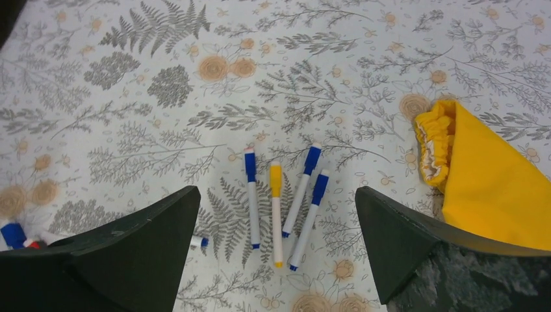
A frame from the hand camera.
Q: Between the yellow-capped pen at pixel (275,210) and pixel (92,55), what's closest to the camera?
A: The yellow-capped pen at pixel (275,210).
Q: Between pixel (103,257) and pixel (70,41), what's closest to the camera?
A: Pixel (103,257).
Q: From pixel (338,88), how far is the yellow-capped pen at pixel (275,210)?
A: Approx. 174 millimetres.
